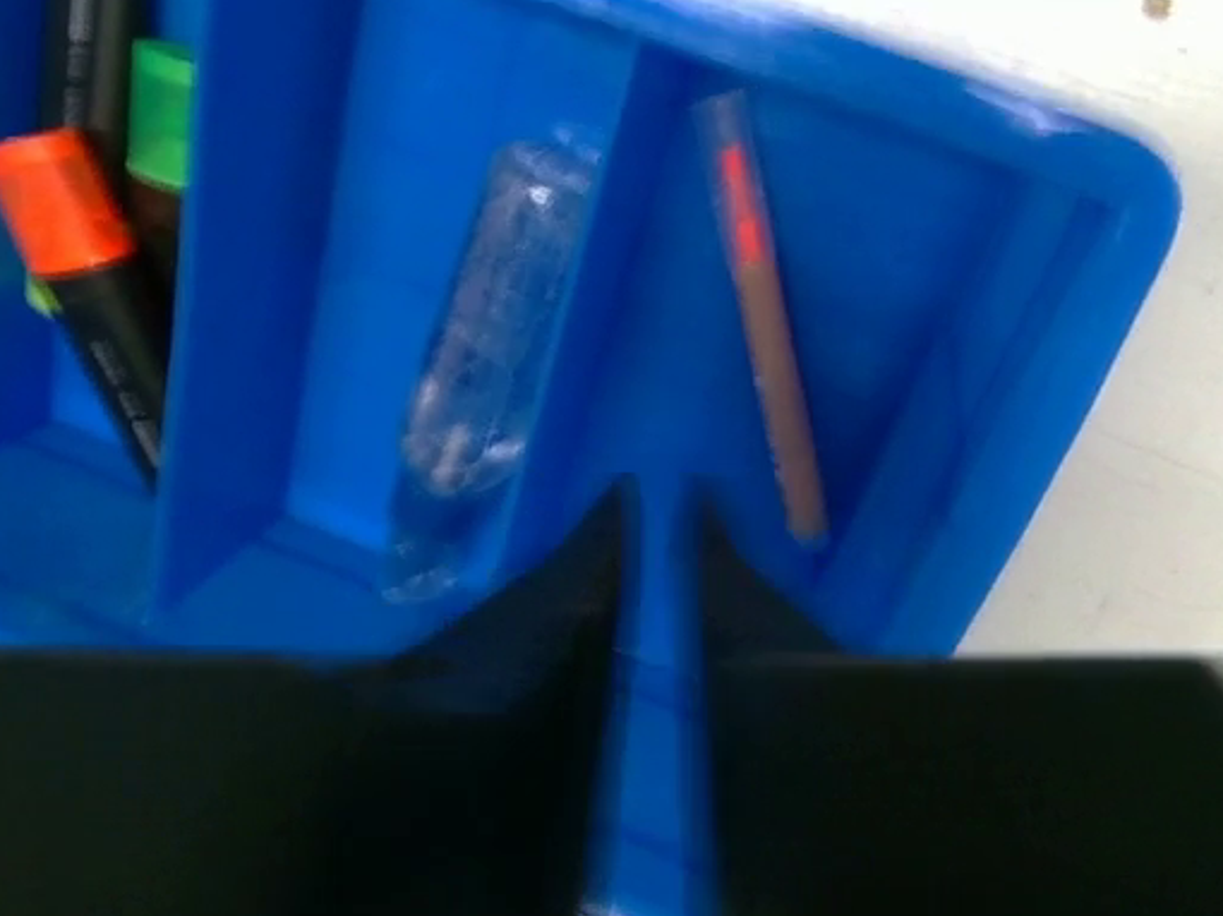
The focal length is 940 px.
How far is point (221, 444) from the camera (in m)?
0.238
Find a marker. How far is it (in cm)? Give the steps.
Location: (99, 260)
Edges: (61, 318), (151, 273)
Size in the image = sqrt((151 - 61)**2 + (318 - 273)**2) = 101 px
True size ~ 2.6 cm
Distance from the camera = focal length * true size / size in the image = 940 * 2.6 / 101 = 24.2 cm
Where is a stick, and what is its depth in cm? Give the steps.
Location: (763, 315)
Edges: (719, 96), (808, 543)
Size in the image = sqrt((808 - 719)**2 + (543 - 96)**2) = 456 px
True size ~ 11.8 cm
Distance from the camera = focal length * true size / size in the image = 940 * 11.8 / 456 = 24.3 cm
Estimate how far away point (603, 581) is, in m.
0.102
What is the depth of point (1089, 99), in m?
0.208
